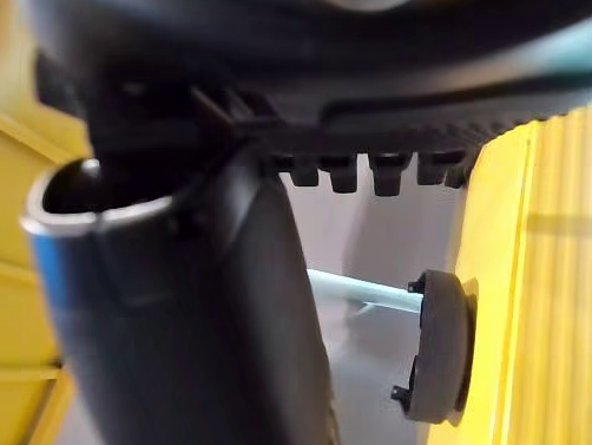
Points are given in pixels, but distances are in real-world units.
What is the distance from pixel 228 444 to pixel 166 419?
0.011 metres

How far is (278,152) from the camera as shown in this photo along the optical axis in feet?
0.246

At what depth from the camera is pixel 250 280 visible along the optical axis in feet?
0.180

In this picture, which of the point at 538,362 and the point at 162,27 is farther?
the point at 538,362

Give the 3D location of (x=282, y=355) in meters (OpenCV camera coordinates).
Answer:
(-0.002, 0.023, 0.061)

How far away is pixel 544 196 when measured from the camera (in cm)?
19.1

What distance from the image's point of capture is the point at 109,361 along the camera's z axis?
0.173 feet

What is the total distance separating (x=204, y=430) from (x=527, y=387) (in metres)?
0.173

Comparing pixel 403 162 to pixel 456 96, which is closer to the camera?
pixel 456 96

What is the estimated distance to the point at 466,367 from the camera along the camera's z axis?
249 mm

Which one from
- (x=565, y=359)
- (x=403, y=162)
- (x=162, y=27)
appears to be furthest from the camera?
(x=565, y=359)

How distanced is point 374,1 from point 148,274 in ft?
0.145

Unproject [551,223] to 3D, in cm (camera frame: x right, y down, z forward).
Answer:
(14.0, 0.1, 18.5)

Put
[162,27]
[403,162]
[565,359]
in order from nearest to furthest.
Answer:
[162,27], [403,162], [565,359]

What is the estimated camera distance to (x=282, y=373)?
0.061 metres

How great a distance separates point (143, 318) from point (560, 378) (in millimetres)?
196

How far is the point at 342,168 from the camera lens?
0.396 ft

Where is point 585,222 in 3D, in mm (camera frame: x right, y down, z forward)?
(156, 0, 180)

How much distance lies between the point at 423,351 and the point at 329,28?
25.7 centimetres

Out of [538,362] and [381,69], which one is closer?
[381,69]

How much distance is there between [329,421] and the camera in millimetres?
77

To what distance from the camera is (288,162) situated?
99 millimetres

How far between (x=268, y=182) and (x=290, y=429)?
0.044 meters
